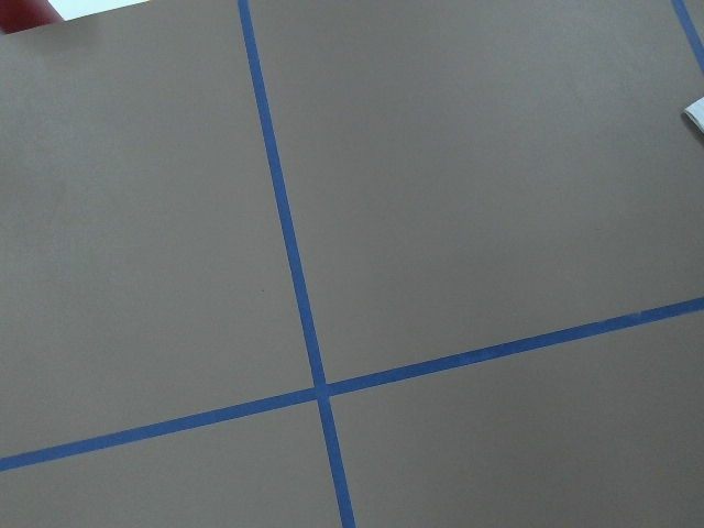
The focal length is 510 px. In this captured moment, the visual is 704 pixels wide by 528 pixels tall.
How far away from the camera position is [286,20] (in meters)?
0.49

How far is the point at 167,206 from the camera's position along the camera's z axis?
1.503 feet

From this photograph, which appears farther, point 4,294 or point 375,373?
point 4,294

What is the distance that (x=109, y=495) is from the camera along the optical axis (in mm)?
410

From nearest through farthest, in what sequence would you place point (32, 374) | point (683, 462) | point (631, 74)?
point (683, 462)
point (32, 374)
point (631, 74)

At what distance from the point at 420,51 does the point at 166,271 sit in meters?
0.31

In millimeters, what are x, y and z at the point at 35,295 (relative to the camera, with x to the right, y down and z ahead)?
(-277, 25, 447)

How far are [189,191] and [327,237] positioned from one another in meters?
0.13

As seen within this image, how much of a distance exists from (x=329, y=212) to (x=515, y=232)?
0.16 metres

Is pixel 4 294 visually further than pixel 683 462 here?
Yes

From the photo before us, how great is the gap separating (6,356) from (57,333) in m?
0.05

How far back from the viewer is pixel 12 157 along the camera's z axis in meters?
0.47

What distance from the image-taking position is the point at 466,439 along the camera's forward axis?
0.41 metres

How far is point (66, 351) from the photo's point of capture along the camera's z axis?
435mm

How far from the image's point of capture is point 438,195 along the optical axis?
0.45 metres

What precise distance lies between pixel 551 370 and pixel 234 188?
31.1 centimetres

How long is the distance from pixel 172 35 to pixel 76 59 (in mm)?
96

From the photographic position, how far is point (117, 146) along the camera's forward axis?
47.2cm

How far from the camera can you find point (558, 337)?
1.378 ft

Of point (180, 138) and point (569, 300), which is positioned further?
point (180, 138)

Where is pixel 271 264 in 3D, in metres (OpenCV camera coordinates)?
(-0.070, -0.002, 0.443)

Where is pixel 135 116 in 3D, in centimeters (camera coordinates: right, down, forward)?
(-20.2, -14.1, 47.8)

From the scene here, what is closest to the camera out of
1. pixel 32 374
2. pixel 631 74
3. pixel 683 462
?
pixel 683 462
